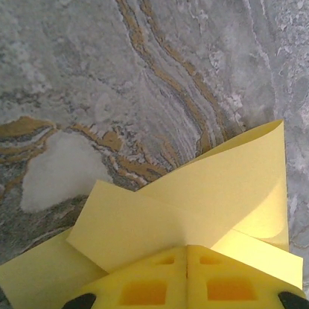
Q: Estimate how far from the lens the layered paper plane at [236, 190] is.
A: 0.098 m
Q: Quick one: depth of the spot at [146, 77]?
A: 0.075 m
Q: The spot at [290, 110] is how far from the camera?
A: 0.114 m
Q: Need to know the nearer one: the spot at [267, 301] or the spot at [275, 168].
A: The spot at [267, 301]
